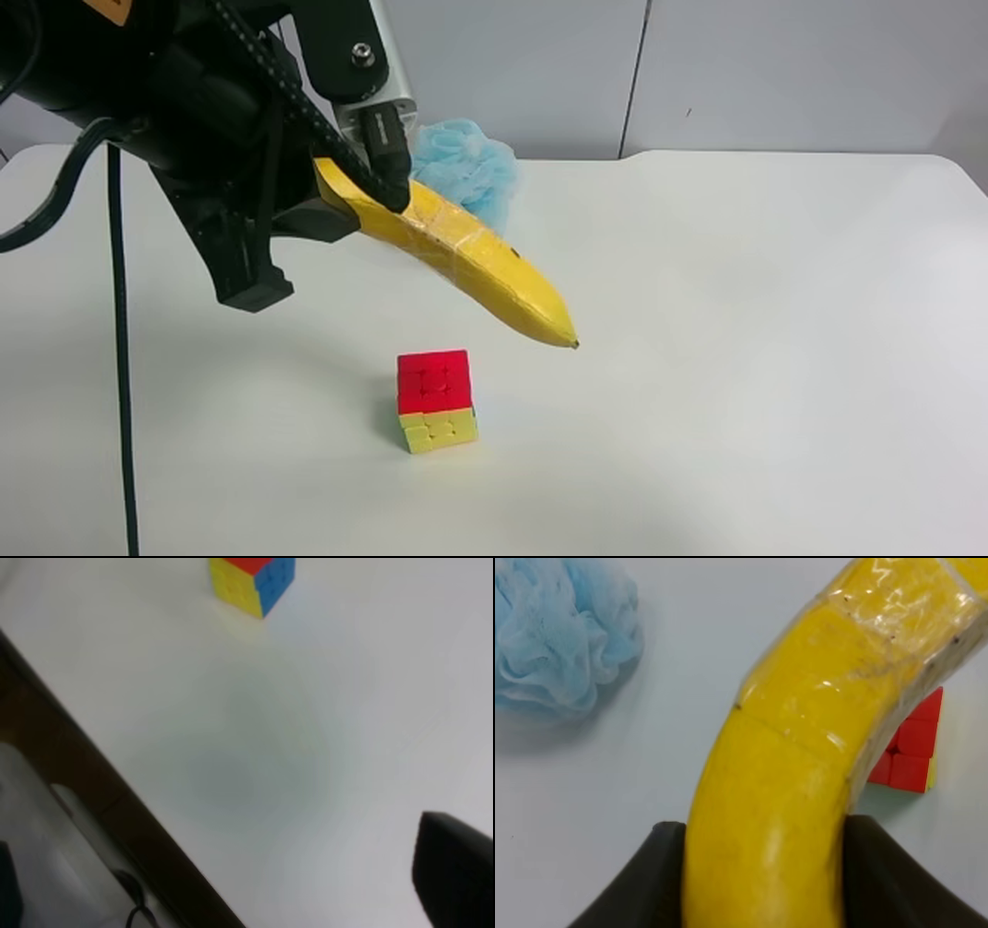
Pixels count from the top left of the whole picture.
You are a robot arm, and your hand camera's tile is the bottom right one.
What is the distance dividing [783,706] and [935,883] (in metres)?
0.037

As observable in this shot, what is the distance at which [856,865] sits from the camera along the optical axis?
0.105 m

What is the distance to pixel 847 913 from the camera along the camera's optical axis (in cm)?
11.3

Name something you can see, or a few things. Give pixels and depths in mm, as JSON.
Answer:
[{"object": "banana", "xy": [819, 719], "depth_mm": 95}]

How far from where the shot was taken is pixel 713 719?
15.09 inches

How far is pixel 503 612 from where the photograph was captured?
1.025 ft

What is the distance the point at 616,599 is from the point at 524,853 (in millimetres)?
203

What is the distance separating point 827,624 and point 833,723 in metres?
0.018

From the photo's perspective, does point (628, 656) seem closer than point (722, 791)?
No

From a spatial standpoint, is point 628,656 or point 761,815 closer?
point 761,815

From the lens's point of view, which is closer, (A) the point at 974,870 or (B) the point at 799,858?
(B) the point at 799,858

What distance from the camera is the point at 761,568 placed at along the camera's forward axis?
37.8 centimetres

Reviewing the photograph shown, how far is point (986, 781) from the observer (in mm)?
325

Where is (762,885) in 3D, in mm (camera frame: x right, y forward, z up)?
(3, 89, -22)

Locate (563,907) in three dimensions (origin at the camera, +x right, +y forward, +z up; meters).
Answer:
(-0.128, 0.412, -0.118)

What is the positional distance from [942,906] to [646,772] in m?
0.329

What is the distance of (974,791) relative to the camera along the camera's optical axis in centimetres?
32.7

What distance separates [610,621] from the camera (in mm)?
360
